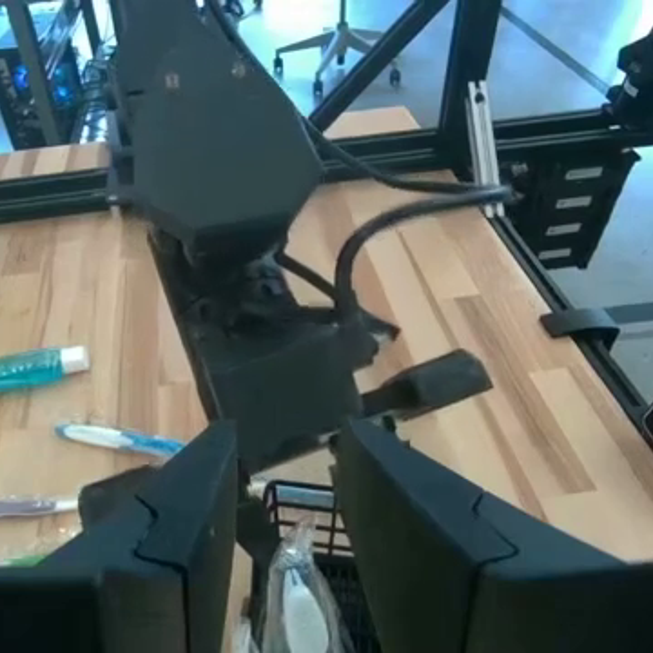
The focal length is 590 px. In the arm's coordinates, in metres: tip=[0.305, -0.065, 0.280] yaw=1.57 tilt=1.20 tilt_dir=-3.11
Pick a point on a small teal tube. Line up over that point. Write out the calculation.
Small teal tube: pixel (24, 370)
Going straight down, the gripper lands: below the picture
Gap right in the picture ≈ -0.221 m
Gap up in the picture ≈ 0.291 m
Picture right, in the arm's axes = (cos(yaw), sin(yaw)) = (cos(1.57), sin(1.57)) = (0.001, 1.000)
Picture up, in the arm's axes = (-sin(yaw), cos(yaw)) = (-1.000, 0.001)
Move = gap right * picture right + gap up * picture up = -0.221 * (0.001, 1.000) + 0.291 * (-1.000, 0.001) = (-0.291, -0.221) m
Target = tip + move = (0.305, -0.065) + (-0.291, -0.221) = (0.014, -0.286) m
Distance to move = sqrt((-0.291)^2 + (-0.221)^2) = 0.365 m
Lined up already (within 0.02 m)? 0.365 >= 0.02, so no
